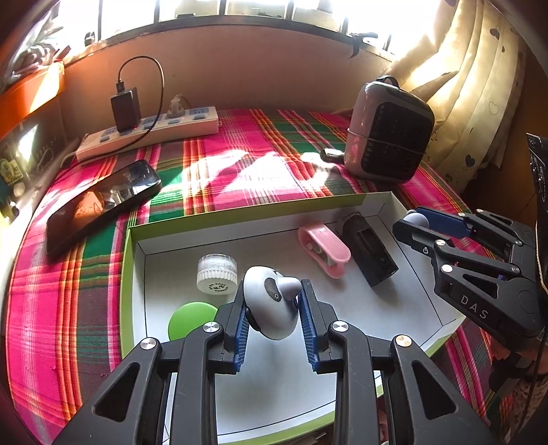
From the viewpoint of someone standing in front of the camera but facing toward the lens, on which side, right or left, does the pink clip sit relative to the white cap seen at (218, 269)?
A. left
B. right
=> A.
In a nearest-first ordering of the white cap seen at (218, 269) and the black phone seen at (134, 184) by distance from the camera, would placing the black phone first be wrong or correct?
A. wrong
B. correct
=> A.
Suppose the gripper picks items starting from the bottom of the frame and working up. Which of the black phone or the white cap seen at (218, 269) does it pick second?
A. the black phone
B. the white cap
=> A.
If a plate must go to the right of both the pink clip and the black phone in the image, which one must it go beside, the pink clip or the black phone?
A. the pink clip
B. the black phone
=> A.
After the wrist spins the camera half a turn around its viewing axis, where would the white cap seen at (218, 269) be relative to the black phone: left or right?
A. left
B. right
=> A.
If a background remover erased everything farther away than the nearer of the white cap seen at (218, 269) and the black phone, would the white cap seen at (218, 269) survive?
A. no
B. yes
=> B.
